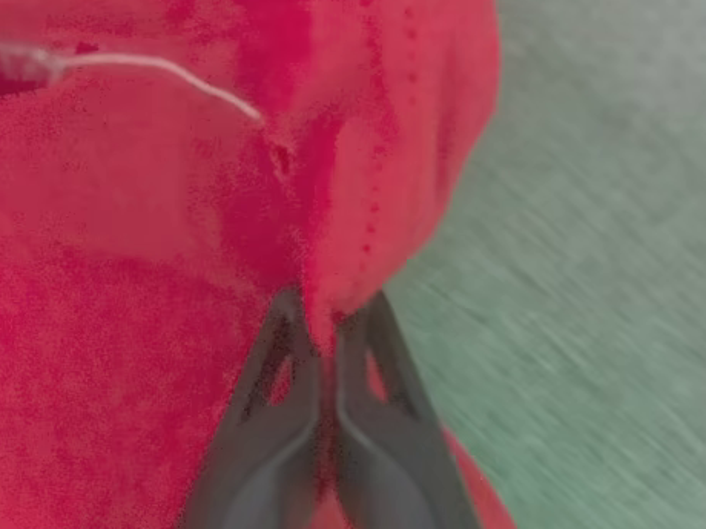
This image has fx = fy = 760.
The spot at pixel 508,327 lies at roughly twelve centimetres from the camera.
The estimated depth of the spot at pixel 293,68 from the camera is ten centimetres.
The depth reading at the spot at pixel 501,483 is twelve centimetres.
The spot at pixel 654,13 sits twelve centimetres from the camera.
